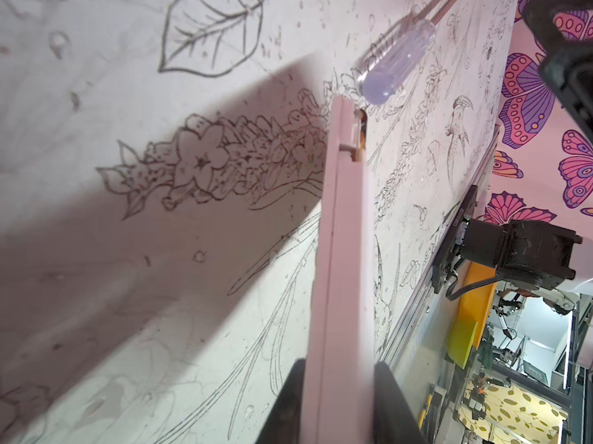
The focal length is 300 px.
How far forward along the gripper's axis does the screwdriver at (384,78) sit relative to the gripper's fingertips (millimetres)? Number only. 105
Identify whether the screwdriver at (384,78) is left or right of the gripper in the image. right
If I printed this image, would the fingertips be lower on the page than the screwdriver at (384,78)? yes
